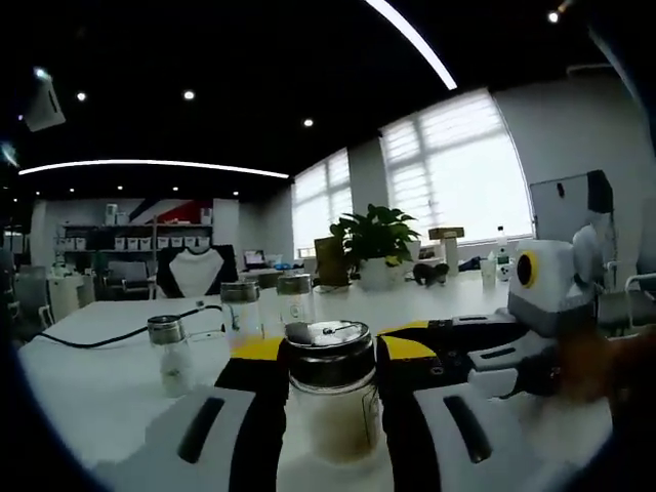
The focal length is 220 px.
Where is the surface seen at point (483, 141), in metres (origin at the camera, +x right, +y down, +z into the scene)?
(1.613, -1.105, 1.742)

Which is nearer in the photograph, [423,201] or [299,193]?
[423,201]

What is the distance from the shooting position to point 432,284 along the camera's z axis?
77.8cm

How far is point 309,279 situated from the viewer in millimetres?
316

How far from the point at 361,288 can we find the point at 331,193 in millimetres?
2841

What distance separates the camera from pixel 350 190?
325.9 cm

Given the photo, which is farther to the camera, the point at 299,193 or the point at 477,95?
the point at 299,193

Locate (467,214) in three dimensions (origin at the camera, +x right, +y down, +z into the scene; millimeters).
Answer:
(1416, -308, 1973)

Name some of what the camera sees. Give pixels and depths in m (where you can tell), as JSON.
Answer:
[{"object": "seasoning bottle", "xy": [330, 395], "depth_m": 0.085}, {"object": "potted plant", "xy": [374, 244], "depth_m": 0.905}, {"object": "table", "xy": [92, 390]}]

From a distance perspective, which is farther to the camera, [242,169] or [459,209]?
[242,169]

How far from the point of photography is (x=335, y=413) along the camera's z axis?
86 millimetres

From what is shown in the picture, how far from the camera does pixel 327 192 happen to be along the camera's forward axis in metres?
3.657

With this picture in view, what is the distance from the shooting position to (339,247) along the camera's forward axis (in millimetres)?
1034

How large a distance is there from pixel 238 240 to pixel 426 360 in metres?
5.314

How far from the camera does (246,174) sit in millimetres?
4374

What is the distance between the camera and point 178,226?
3.920 meters

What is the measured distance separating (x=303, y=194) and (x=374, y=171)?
5.820ft

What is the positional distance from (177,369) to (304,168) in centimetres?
431.6
